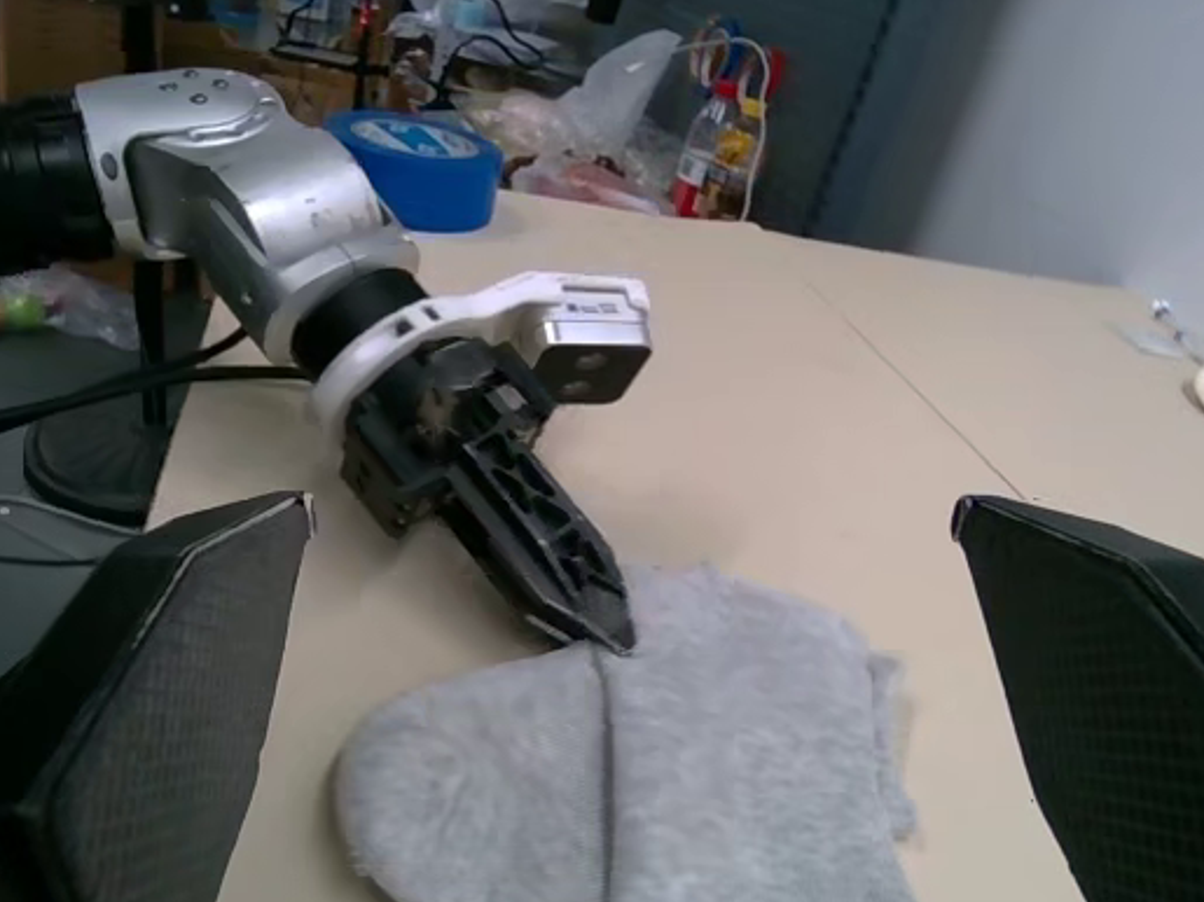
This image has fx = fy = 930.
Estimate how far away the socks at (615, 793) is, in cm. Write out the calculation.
Real size ≈ 14.8 cm
Edge pixels: (335, 793), (905, 793)
Size in pixels = 905 − 335 = 570 px
Depth = focal length × real size / size in pixels = 930 × 14.8 / 570 = 24.1 cm
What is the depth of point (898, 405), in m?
0.518
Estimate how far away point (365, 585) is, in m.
0.293
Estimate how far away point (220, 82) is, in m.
0.303
